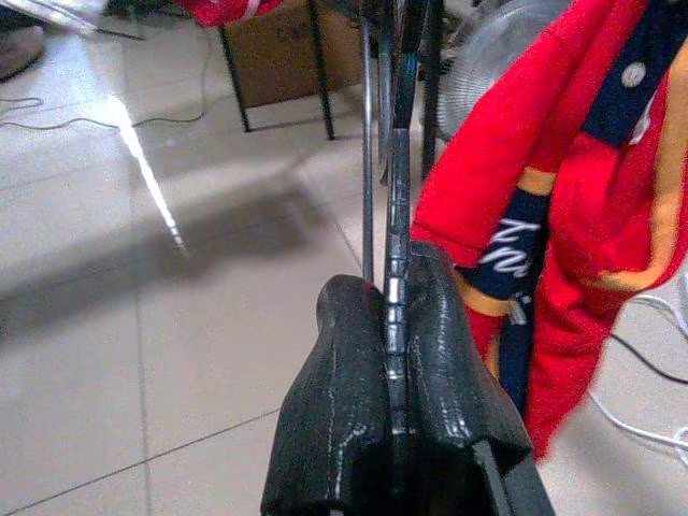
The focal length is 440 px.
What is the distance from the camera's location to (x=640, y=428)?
807 millimetres

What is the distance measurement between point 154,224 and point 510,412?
1263 millimetres

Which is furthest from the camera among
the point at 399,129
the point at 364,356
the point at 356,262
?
the point at 356,262

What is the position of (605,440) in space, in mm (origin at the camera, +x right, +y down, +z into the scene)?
(467, 333, 796)

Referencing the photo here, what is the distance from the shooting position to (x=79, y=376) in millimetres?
914

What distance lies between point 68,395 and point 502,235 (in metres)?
0.92

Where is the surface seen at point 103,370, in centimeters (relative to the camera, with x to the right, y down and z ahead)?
(-51.4, 23.9, 92.1)

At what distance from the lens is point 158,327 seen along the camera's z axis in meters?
0.98

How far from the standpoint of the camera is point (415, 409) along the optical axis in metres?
0.06

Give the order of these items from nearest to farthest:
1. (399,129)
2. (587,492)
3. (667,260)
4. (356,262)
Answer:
(399,129) → (667,260) → (587,492) → (356,262)

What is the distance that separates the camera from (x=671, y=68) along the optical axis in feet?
0.98

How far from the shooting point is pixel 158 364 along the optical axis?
0.93 m

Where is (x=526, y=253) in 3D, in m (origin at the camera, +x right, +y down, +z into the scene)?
(0.156, -0.003, 0.385)

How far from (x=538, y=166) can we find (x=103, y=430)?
0.90 m

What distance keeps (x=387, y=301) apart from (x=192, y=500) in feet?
2.83

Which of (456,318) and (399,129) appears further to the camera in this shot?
(399,129)

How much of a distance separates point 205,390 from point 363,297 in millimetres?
897

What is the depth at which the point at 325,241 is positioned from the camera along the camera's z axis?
1.13 metres

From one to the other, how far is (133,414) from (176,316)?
22.1cm

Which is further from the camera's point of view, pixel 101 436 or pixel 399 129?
pixel 101 436

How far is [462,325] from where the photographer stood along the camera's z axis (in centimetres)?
7.1

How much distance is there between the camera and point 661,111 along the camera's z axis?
12.30 inches

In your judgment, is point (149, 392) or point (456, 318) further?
point (149, 392)
